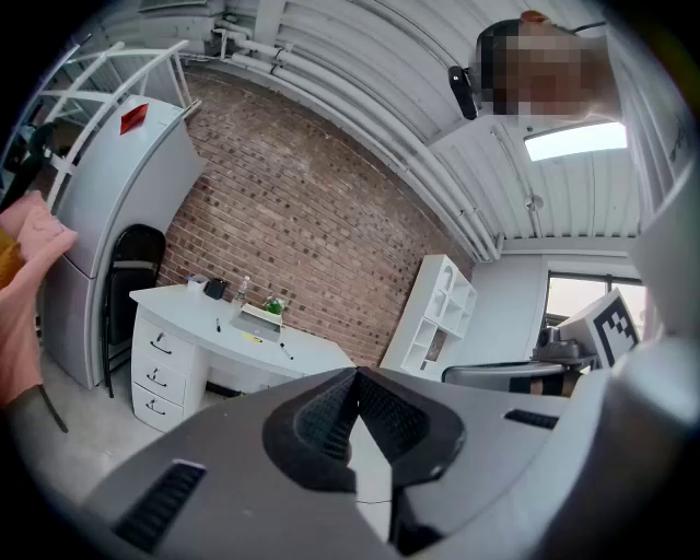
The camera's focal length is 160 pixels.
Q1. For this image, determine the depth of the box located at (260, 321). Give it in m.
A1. 0.88 m.

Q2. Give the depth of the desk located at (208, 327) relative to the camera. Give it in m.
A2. 0.56 m.

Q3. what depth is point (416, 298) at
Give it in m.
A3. 1.58 m.

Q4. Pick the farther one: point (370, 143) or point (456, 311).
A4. Point (456, 311).

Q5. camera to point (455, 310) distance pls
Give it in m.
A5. 1.76 m.

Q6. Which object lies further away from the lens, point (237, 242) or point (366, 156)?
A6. Point (366, 156).

